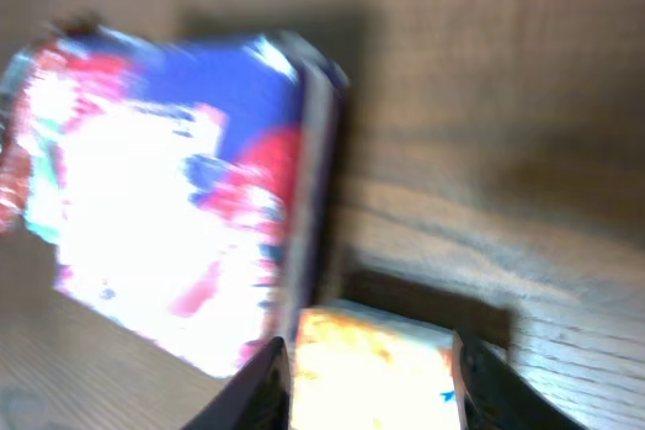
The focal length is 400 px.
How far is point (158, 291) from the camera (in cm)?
15.2
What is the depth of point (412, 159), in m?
0.157
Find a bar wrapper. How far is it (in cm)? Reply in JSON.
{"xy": [170, 134], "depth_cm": 13.9}
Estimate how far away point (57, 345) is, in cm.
31.5
